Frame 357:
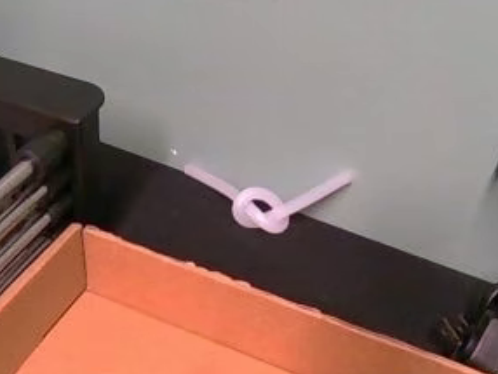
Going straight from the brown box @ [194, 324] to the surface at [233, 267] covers 5.1 cm.
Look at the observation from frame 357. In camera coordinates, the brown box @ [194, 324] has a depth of 31.0 cm.
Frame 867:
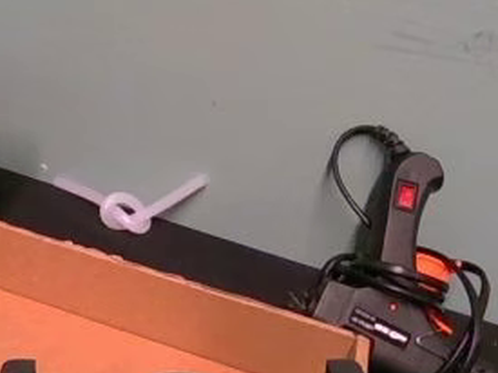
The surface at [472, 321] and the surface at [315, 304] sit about 6.8 cm from each other.
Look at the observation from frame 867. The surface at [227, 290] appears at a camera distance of 39.8 cm.
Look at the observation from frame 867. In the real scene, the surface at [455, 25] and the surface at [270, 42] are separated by 8.9 cm, point to point.
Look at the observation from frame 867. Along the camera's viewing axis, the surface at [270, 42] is 37.4 cm out.
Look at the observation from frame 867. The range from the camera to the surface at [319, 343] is 33.0 cm.
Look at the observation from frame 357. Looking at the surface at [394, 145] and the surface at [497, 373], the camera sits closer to the surface at [497, 373].
